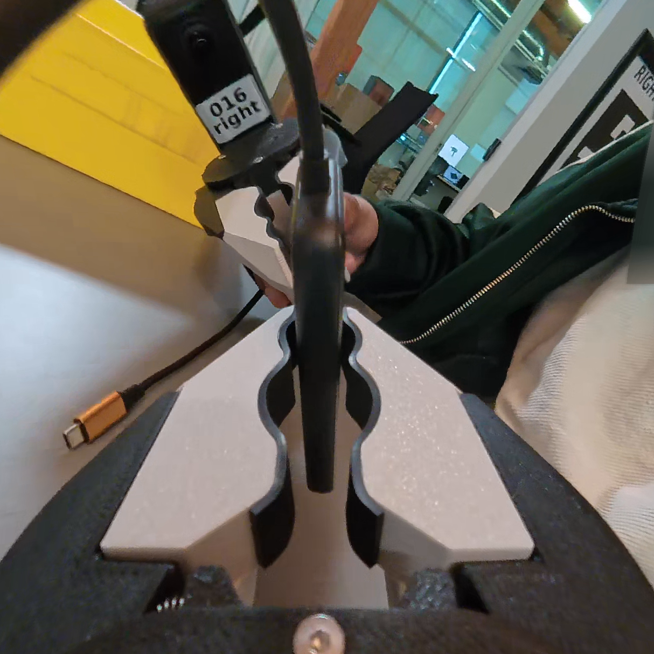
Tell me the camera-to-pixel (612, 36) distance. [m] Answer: 2.604 m
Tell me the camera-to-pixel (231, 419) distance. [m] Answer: 0.086 m
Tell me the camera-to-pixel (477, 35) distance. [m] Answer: 5.171 m
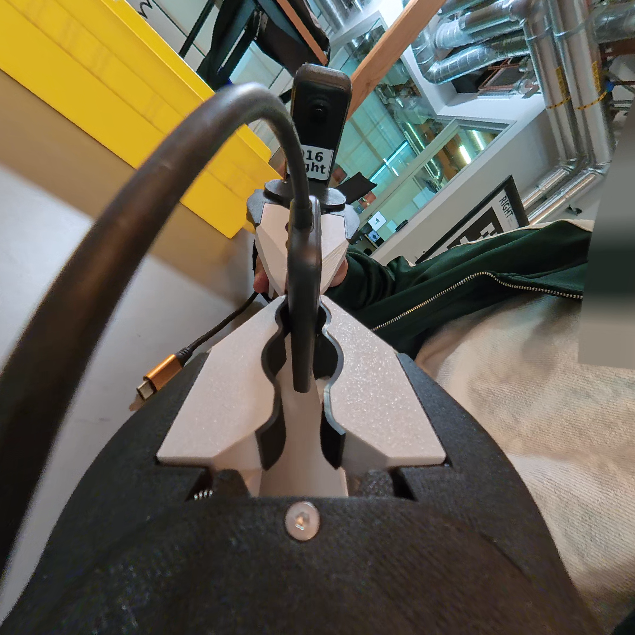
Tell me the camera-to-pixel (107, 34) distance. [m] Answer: 0.239 m
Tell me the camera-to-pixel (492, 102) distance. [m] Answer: 3.191 m
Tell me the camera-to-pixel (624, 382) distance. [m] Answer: 0.224 m
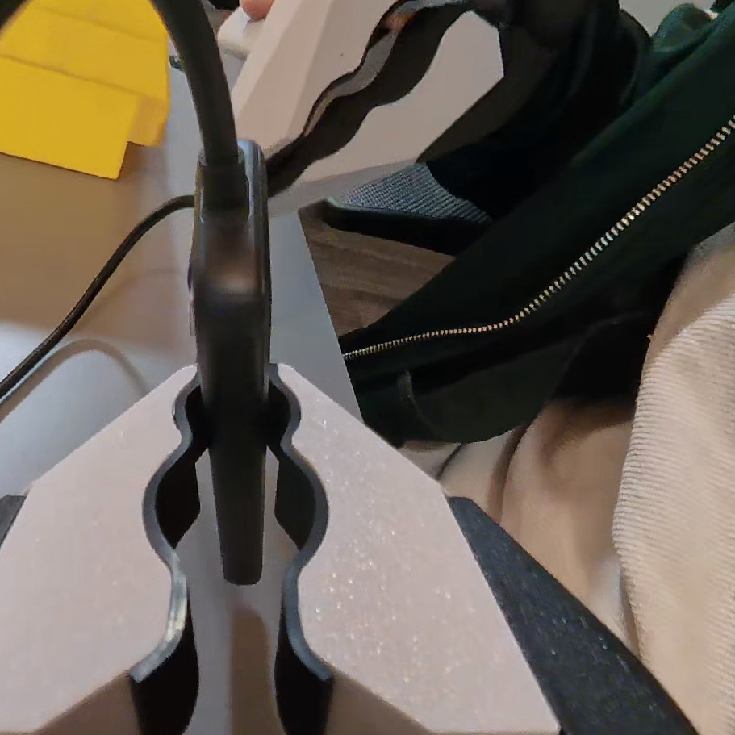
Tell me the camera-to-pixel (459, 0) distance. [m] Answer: 0.215 m
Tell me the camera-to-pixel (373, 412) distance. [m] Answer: 0.360 m
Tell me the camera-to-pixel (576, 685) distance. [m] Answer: 0.071 m
